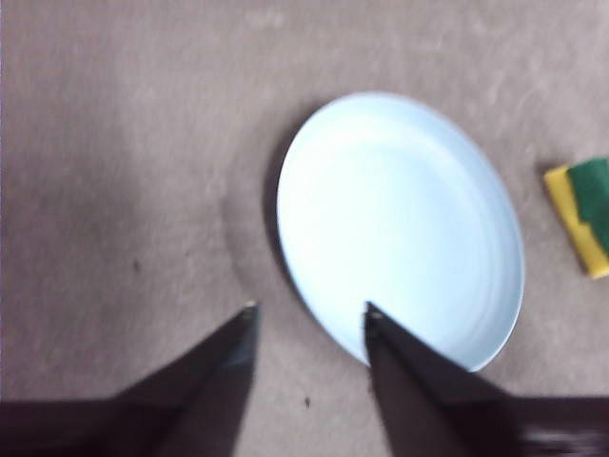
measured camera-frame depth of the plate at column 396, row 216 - 327mm
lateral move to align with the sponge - right by 248mm
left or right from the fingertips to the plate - right
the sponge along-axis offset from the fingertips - 278mm
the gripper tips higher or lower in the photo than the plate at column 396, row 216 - lower
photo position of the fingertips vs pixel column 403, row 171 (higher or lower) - lower
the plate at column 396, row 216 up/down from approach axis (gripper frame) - down by 34mm
